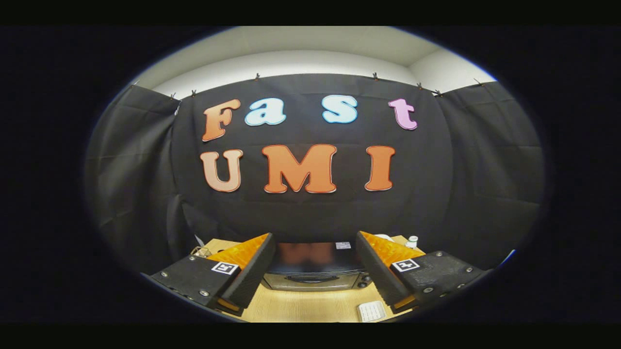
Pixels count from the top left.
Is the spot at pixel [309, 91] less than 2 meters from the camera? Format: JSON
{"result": true}
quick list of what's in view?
gripper fingers, toaster oven, table, black curtain, colored letters, small white items
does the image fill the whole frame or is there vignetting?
Heavy fisheye vignetting, the scene sits in an oval with black all around it.
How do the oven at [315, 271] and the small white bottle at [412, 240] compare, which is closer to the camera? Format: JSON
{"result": "oven"}
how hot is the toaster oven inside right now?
can't tell from a photo
